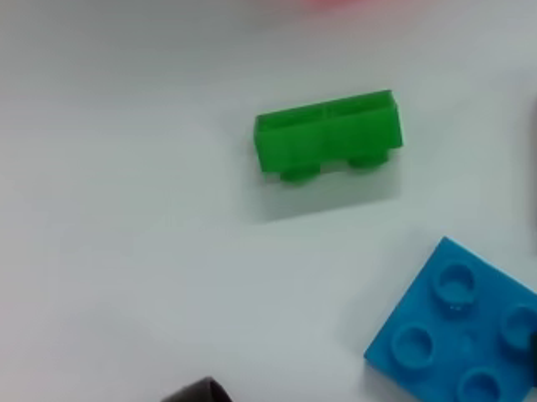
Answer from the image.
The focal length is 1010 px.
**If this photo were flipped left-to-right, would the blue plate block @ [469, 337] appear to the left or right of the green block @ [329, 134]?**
left

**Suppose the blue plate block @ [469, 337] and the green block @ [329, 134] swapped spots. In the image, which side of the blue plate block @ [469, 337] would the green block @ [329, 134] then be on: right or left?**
right

